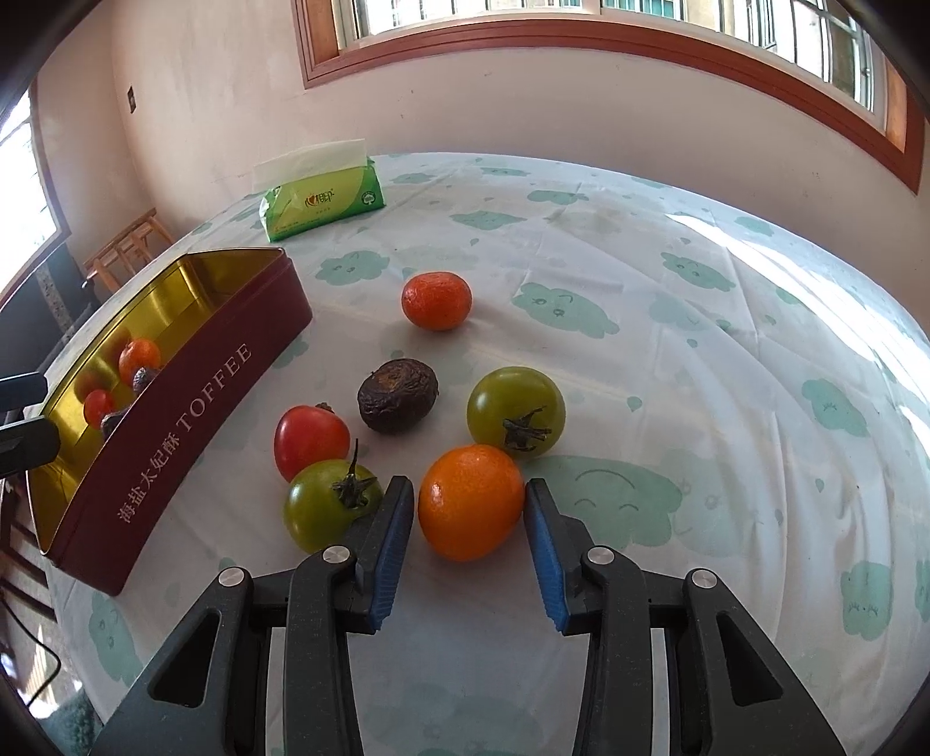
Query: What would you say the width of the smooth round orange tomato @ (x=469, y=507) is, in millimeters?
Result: About 33 mm.
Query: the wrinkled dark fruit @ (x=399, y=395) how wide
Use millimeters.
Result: Around 36 mm, I'd say.
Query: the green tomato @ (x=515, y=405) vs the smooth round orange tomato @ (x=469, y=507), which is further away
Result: The more distant is the green tomato.
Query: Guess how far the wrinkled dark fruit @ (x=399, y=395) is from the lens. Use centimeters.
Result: I'd estimate 14.1 cm.
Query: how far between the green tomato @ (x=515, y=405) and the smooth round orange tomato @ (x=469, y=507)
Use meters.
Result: ~0.040 m
